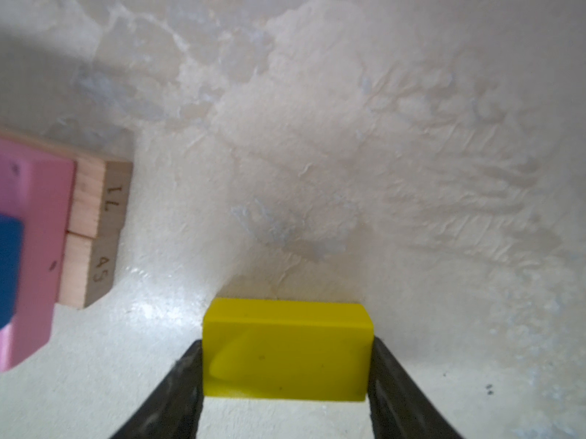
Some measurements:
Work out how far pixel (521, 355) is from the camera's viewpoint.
Roughly 4.3 inches from the viewpoint.
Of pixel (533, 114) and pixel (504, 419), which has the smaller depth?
That would be pixel (533, 114).
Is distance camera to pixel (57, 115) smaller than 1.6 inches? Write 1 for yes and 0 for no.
0
